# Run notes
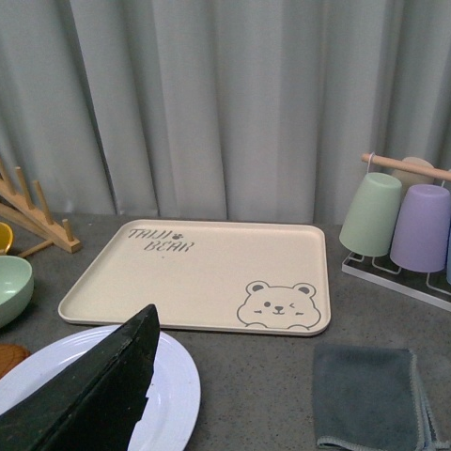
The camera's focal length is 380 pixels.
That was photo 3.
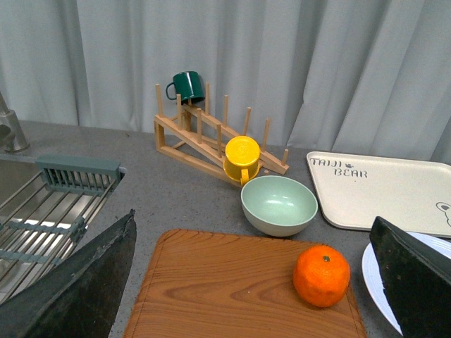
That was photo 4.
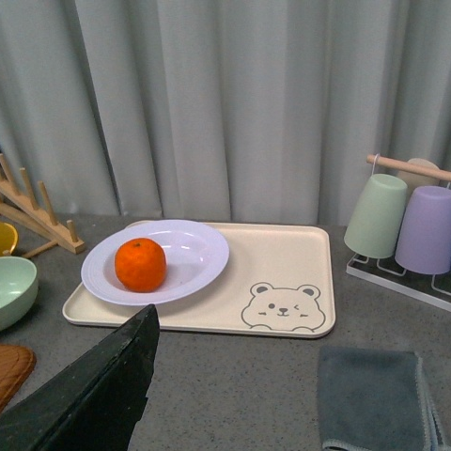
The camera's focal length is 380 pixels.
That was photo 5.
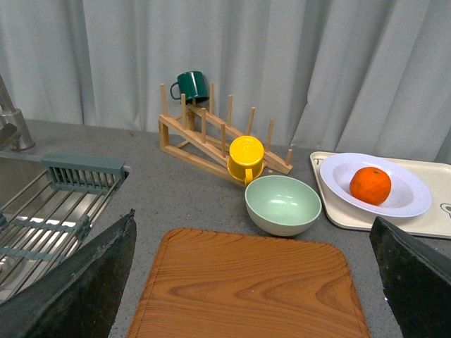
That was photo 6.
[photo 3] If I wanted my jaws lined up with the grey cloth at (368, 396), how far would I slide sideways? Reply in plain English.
3.6 inches right, more or less.
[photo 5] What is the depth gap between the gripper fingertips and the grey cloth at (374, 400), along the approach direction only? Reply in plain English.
7.0 inches or so.
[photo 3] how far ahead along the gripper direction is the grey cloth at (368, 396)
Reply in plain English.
About 7.1 inches along the axis.
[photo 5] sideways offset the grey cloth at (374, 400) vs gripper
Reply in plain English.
Something like 3.8 inches right.
